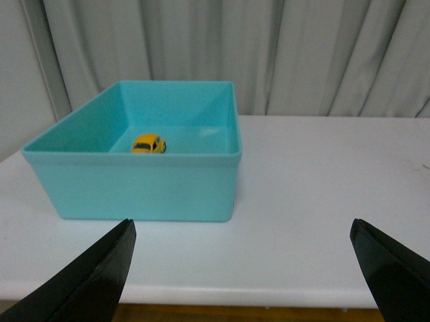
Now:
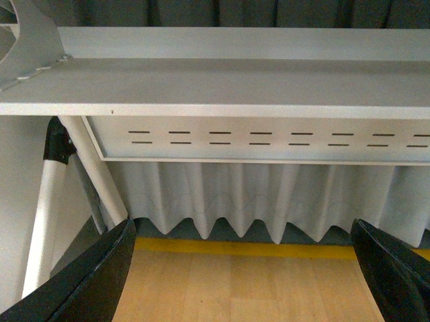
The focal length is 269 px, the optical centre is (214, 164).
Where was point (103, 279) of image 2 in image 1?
on the gripper
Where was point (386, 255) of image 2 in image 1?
on the gripper
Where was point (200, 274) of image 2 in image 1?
hidden
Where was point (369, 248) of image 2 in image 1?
on the gripper
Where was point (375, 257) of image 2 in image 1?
on the gripper
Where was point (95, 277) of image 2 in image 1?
on the gripper
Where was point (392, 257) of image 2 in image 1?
on the gripper
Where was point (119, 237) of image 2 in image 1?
on the gripper
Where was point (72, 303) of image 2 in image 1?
on the gripper
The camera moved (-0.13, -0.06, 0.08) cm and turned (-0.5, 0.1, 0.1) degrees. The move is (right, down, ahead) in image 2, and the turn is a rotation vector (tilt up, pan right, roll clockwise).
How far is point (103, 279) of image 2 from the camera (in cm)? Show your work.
Same point in image 1: it moves with the camera, so can't triangulate
Estimated depth ≈ 7.7 cm
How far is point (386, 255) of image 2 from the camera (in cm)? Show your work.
Same point in image 1: it moves with the camera, so can't triangulate
Estimated depth ≈ 8.0 cm
